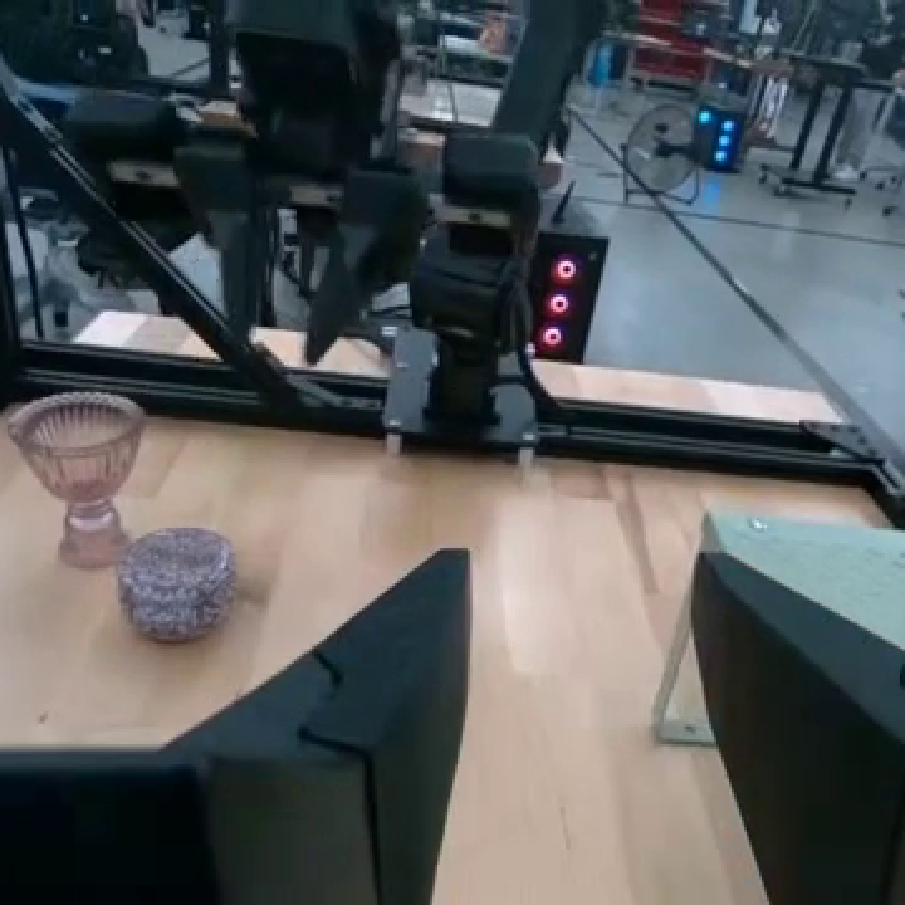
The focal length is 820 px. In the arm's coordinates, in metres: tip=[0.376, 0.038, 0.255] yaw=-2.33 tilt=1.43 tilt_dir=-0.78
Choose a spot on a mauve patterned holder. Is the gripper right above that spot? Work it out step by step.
Mauve patterned holder: at (174, 576)
Where the gripper would land: below the image
Offset right in the image ≈ -0.164 m
Offset up in the image ≈ 0.260 m
Image right, in the arm's axes = (cos(yaw), sin(yaw)) = (cos(-2.33), sin(-2.33)) = (-0.688, -0.725)
Image up, in the arm's axes = (-sin(yaw), cos(yaw)) = (0.725, -0.688)
Move = offset right × image right + offset up × image up = -0.164 × (-0.688, -0.725) + 0.260 × (0.725, -0.688) = (0.301, -0.060) m
New position = tip + move = (0.376, 0.038) + (0.301, -0.060) = (0.677, -0.022) m
Distance to move = √(0.301² + (-0.060)²) = 0.307 m
Lined up (within 0.02 m)? 0.307 ≥ 0.02, so no
